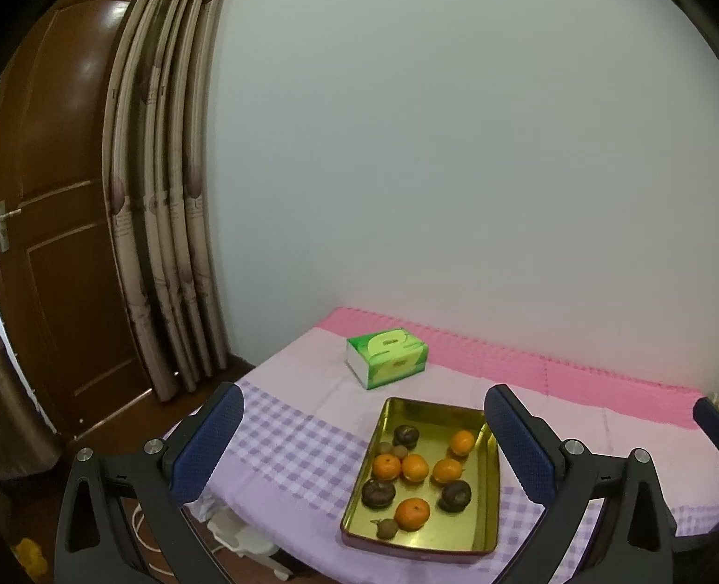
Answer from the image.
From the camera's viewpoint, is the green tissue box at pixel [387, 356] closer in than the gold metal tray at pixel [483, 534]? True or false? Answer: False
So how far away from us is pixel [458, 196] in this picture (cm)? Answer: 59 centimetres from the camera.
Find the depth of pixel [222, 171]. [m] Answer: I'd estimate 0.92 metres.
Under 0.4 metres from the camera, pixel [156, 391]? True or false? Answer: False
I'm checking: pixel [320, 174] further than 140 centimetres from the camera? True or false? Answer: False
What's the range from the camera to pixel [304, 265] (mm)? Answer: 870 millimetres.
